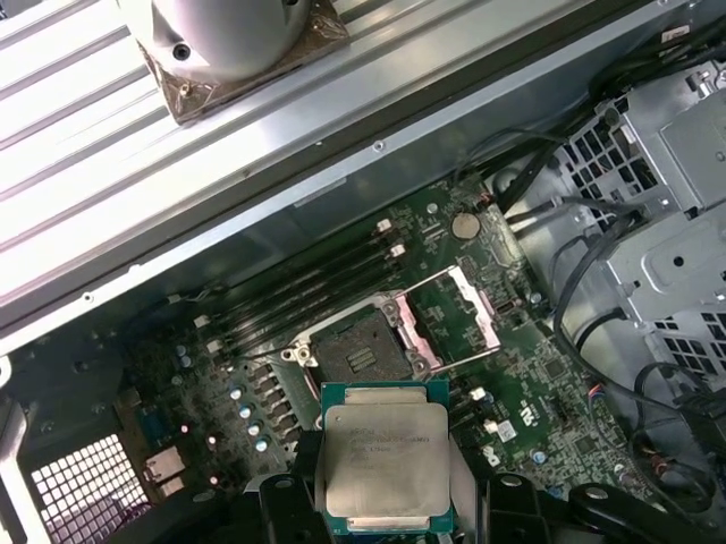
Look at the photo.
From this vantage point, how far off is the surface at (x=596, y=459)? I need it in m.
About 0.321 metres from the camera.
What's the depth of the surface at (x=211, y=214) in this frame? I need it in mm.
The depth is 188 millimetres.
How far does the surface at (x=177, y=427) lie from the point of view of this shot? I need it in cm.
Close to 32.7 centimetres.
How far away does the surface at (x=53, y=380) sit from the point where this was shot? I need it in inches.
About 8.9 inches from the camera.
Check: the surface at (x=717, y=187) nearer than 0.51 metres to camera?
Yes.
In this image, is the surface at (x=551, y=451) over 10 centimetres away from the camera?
Yes.
